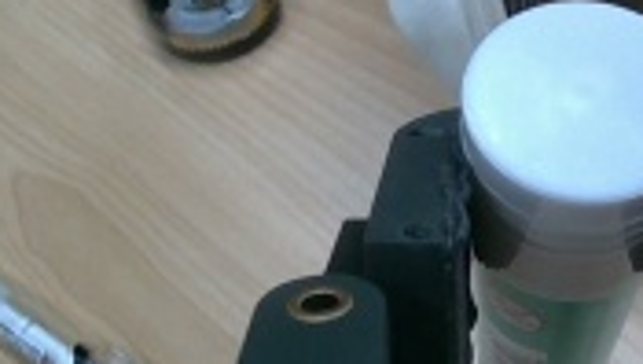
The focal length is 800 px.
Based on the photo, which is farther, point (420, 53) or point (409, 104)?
point (409, 104)

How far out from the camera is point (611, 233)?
3.13 inches

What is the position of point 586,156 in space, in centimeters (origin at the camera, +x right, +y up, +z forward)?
(2.6, 0.2, 7.7)

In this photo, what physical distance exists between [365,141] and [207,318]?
0.076m

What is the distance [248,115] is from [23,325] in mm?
96

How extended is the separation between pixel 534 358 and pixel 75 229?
19.9cm

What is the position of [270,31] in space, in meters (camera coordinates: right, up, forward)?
(-0.019, 0.059, 0.319)

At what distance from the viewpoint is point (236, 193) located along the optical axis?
277 mm

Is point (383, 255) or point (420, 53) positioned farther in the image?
point (420, 53)

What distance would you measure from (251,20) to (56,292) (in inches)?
4.49

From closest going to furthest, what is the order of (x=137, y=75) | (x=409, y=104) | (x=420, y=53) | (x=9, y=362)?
(x=420, y=53), (x=9, y=362), (x=409, y=104), (x=137, y=75)

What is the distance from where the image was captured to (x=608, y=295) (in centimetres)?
9.2

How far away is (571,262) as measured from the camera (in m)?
0.085

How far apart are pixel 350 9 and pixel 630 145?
0.819 ft

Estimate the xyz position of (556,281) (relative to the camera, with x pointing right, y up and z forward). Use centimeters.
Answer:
(2.7, -1.1, 8.8)

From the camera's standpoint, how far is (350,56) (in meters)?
0.302

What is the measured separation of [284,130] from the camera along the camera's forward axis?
28.8 cm

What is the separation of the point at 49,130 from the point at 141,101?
0.033 metres

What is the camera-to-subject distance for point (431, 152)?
0.301ft

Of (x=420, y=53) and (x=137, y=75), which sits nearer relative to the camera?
(x=420, y=53)

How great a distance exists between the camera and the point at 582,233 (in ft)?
0.262

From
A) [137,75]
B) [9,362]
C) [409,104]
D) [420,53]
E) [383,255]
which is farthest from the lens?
[137,75]

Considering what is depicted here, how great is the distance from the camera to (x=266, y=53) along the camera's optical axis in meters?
0.312
